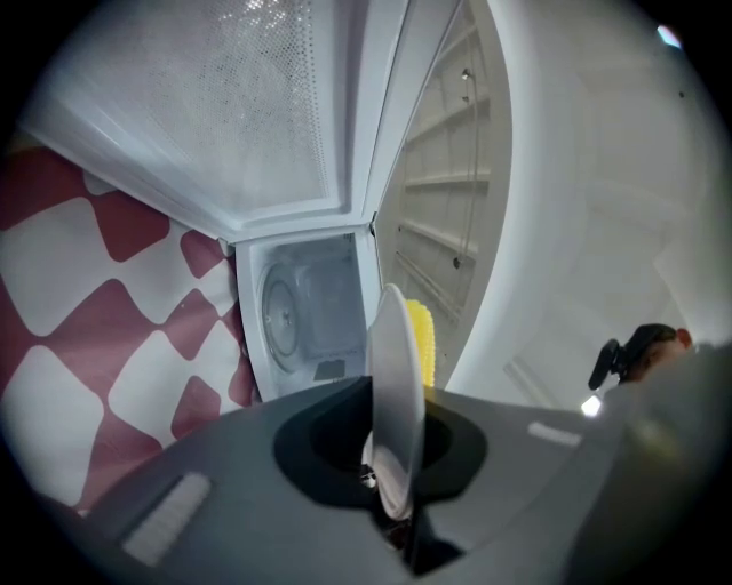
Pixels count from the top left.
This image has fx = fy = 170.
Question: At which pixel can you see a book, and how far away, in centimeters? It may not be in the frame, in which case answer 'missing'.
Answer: missing

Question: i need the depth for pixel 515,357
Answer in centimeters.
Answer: 234.0 centimetres

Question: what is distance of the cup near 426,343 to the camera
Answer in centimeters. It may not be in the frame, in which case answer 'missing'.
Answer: missing

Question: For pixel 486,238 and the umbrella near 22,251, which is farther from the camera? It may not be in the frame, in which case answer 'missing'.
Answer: missing

